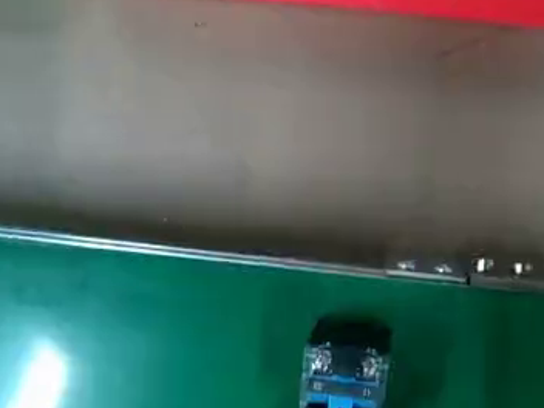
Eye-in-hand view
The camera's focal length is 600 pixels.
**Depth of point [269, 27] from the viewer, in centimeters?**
It's roughly 30.4cm from the lens.

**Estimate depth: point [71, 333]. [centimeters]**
Approximately 25.8cm.

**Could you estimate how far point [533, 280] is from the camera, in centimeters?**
About 21.9cm from the camera.

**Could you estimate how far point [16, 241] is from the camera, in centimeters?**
Somewhere near 26.1cm.

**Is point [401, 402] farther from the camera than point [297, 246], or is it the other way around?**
Looks like point [297, 246].

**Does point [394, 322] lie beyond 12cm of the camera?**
yes

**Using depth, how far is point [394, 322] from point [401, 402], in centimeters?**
roughly 3.4cm

